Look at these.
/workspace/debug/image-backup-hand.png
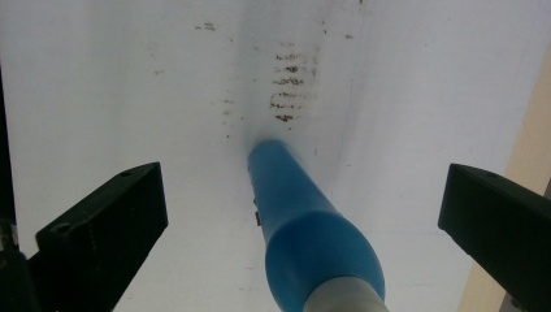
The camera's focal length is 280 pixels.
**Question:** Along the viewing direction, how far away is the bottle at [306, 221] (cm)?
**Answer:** 12.7 centimetres

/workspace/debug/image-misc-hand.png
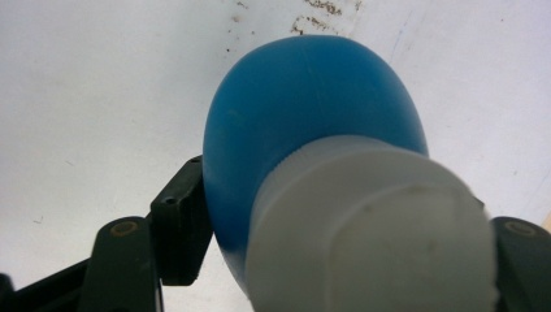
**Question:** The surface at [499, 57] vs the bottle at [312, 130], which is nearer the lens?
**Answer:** the bottle at [312, 130]

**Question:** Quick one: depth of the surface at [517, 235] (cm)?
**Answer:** 7.6 centimetres

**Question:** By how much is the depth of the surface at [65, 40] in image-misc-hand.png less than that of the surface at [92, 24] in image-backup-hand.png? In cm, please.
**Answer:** 3.1 centimetres

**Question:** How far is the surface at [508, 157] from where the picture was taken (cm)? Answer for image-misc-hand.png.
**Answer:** 24.0 centimetres

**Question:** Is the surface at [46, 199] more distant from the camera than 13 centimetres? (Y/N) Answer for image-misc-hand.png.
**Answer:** Y

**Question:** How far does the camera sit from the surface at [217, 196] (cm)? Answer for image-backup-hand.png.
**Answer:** 27.9 centimetres

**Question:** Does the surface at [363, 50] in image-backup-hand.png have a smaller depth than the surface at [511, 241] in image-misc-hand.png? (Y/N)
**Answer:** N

